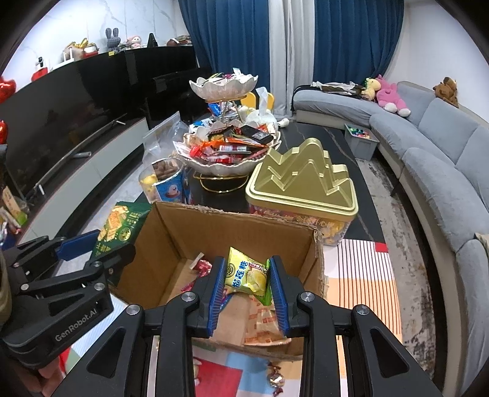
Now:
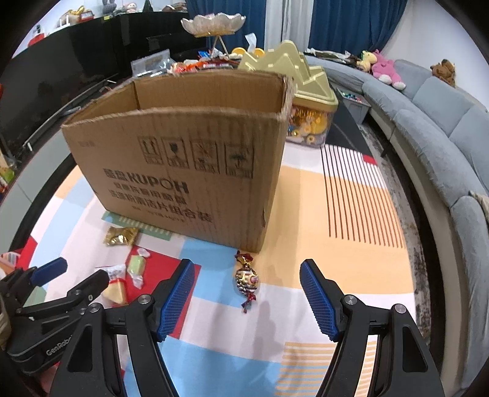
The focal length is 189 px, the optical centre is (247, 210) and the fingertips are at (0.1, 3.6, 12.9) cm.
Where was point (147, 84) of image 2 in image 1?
[172, 211]
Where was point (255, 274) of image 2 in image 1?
[282, 377]
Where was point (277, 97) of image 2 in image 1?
[305, 243]
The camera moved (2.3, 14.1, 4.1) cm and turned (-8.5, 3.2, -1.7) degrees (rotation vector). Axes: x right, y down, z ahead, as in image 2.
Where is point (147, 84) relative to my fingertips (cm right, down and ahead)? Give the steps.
Match in image 1: (172, 211)
Lens distortion: too large to triangulate
Depth ≈ 19.8 cm
Right of the camera ≈ -14.3 cm
Down from the camera ≈ -18.1 cm
Offset = (right, down, depth) - fingertips = (-14.3, -18.1, 19.8) - (0.1, 3.6, 12.9) = (-14.4, -21.7, 6.9) cm
Between the fingers? no
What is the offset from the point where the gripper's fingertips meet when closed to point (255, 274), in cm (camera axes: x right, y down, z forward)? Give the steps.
Match in image 1: (282, 377)
Lens distortion: too large to triangulate
Depth ≈ 17.2 cm
Right of the camera ≈ 0.8 cm
Down from the camera ≈ 6.1 cm
Offset = (right, down, depth) - fingertips = (0.8, 6.1, 17.2) - (0.1, 3.6, 12.9) = (0.7, 2.5, 4.3) cm
Between the fingers? no
